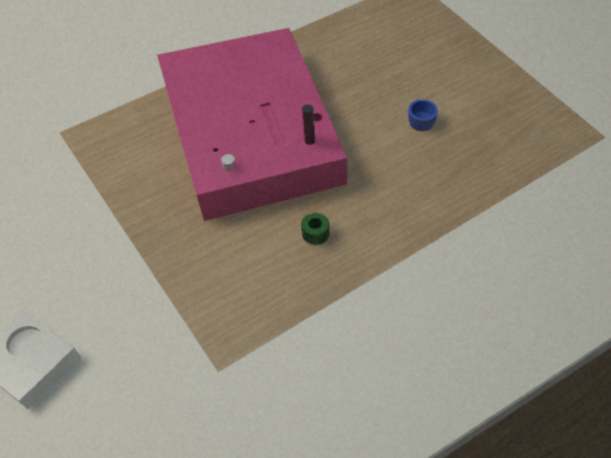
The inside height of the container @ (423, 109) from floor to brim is 0.6 inches.
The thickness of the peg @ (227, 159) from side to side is 0.5 inches.
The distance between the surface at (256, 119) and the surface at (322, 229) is 5.9 inches.
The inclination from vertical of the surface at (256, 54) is 90°.
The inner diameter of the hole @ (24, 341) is 1.2 inches.
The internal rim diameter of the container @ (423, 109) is 1.1 inches.
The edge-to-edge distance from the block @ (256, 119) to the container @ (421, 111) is 3.7 inches.
